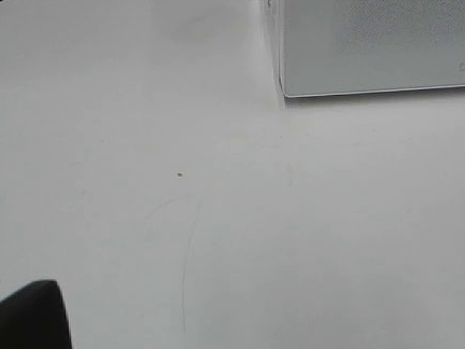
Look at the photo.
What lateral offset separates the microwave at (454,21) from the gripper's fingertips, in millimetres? Best guess: 166 mm right.
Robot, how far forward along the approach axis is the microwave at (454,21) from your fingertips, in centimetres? 40.7 cm from the fingertips.
